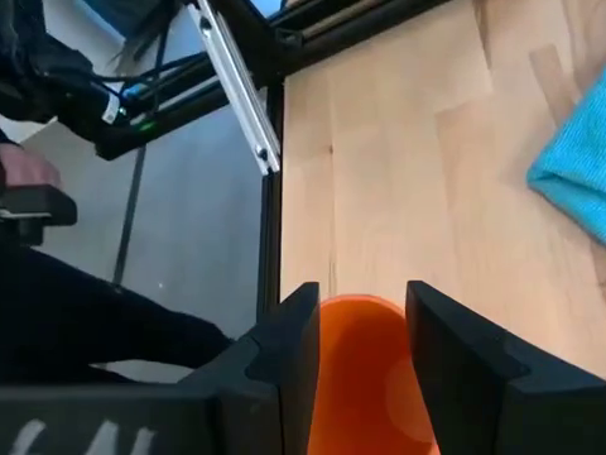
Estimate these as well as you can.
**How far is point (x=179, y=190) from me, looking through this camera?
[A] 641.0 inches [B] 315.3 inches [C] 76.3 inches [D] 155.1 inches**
[C] 76.3 inches

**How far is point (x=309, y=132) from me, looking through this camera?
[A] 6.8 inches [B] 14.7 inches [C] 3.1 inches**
[B] 14.7 inches

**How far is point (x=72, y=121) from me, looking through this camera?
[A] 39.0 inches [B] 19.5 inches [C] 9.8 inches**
[B] 19.5 inches

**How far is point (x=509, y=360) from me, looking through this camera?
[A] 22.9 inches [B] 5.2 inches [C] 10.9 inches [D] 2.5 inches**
[D] 2.5 inches

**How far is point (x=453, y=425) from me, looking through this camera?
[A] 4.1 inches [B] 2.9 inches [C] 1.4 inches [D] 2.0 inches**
[B] 2.9 inches

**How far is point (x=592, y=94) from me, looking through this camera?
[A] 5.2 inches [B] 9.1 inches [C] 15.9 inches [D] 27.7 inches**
[B] 9.1 inches

